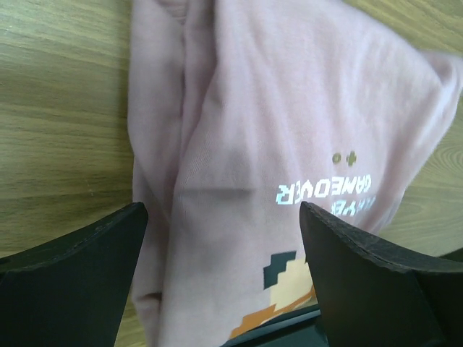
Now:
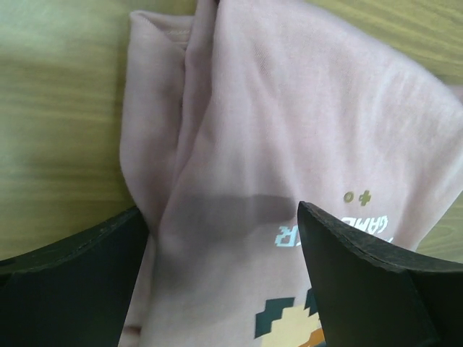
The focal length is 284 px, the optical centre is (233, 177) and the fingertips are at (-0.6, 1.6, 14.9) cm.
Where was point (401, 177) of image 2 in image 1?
[381, 138]
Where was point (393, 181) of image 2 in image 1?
[375, 141]
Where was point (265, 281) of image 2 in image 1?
[269, 237]
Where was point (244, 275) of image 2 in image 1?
[250, 232]
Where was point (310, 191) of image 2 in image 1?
[303, 153]
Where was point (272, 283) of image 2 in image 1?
[275, 238]
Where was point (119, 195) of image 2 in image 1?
[128, 150]
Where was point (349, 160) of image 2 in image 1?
[335, 123]
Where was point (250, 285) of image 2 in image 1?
[257, 241]
